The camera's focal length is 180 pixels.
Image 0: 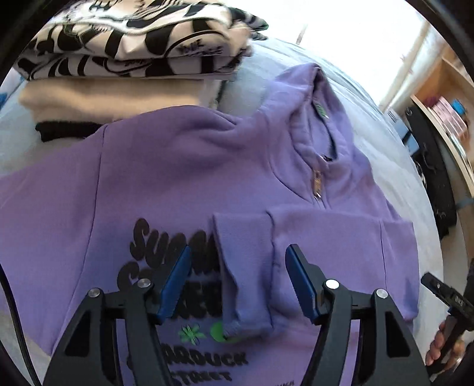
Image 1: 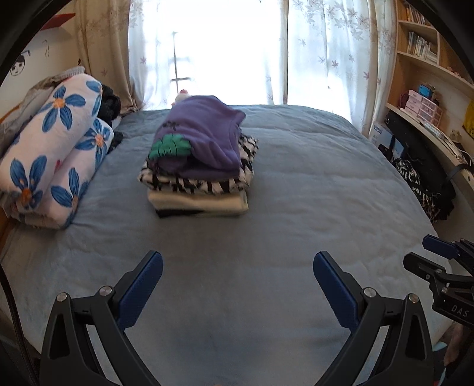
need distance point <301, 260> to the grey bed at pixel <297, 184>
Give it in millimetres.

275

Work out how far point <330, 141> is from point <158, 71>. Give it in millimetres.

1187

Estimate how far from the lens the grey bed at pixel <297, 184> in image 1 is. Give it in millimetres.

587

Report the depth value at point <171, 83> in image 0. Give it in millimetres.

125

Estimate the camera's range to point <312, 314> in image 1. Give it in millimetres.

306

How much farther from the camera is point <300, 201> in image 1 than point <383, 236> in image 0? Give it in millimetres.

334

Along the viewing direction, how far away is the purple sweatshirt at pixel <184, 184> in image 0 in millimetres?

141

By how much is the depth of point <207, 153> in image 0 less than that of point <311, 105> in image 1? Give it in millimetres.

977

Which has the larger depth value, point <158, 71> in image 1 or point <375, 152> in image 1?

point <158, 71> in image 1

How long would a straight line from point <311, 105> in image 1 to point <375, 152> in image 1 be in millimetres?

591

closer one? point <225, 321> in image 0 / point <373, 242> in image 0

point <225, 321> in image 0

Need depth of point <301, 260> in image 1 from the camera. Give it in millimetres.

401

